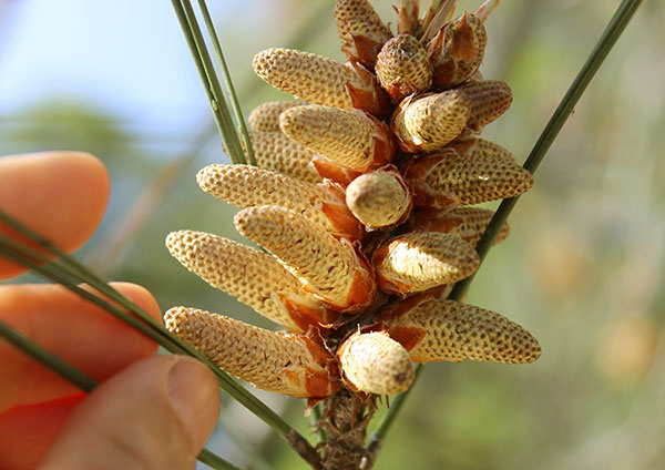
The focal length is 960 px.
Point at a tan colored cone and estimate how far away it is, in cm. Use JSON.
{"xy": [257, 354], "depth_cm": 12.0}
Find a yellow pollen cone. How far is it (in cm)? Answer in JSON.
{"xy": [422, 262], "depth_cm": 11.6}
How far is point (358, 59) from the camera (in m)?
0.133
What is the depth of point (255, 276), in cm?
12.5
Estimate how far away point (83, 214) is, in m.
0.115
